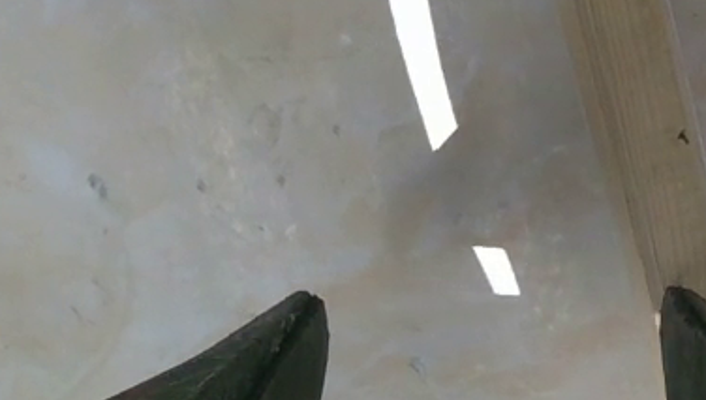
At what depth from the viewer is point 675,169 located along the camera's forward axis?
15.3 centimetres

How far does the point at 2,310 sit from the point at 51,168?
45 mm

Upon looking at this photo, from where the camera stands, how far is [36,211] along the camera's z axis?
20.8cm

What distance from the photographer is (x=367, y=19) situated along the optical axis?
0.16 meters

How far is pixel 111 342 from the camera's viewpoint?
0.709 feet

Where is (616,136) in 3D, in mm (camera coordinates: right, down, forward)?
(52, -13, 154)

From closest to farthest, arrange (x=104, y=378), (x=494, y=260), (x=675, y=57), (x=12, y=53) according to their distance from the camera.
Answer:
(x=675, y=57), (x=494, y=260), (x=12, y=53), (x=104, y=378)

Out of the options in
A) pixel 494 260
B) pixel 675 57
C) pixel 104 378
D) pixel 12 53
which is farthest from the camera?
pixel 104 378

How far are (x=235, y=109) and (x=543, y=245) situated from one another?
7.1 cm

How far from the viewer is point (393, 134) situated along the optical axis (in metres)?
0.17

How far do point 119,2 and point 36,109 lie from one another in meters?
0.03

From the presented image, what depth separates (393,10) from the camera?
0.16 m

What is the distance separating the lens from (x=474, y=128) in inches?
6.45

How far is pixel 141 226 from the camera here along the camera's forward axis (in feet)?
0.66

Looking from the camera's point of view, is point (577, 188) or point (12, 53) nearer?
point (577, 188)

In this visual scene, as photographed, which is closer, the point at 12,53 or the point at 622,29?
the point at 622,29

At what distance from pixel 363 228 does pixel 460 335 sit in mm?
33

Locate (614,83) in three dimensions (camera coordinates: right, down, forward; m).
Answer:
(0.050, -0.023, 0.151)

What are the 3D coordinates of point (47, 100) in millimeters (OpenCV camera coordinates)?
(-66, -22, 195)

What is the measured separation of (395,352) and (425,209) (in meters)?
0.04

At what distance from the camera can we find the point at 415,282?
182mm

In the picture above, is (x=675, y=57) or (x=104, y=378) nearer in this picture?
(x=675, y=57)

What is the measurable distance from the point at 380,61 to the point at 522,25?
0.098ft
